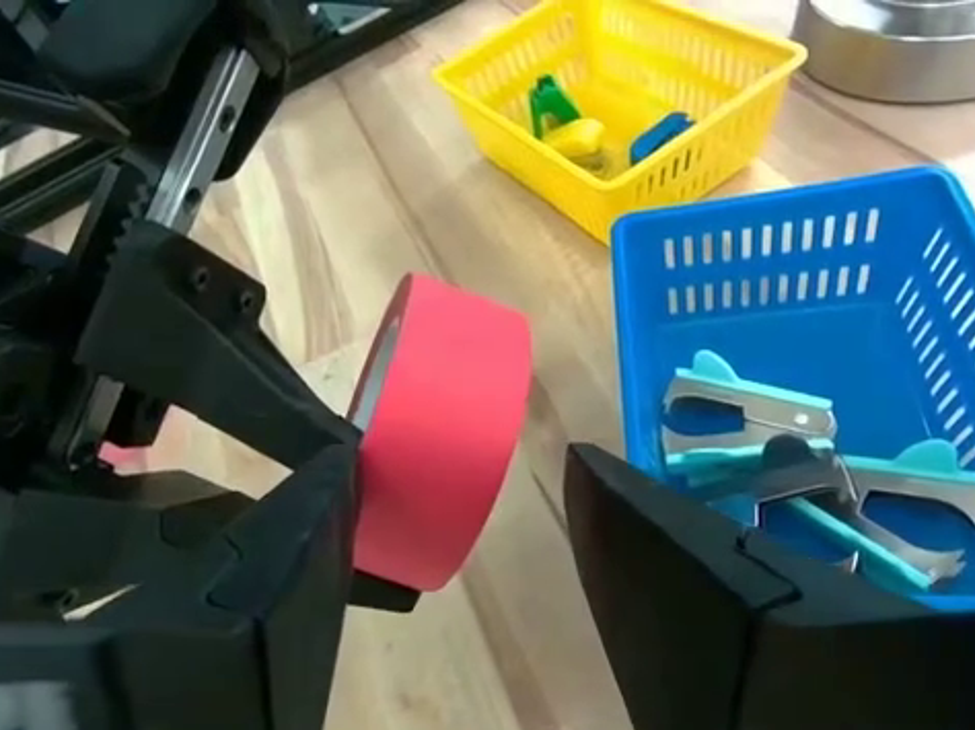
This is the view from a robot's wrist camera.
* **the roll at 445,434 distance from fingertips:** 1cm.
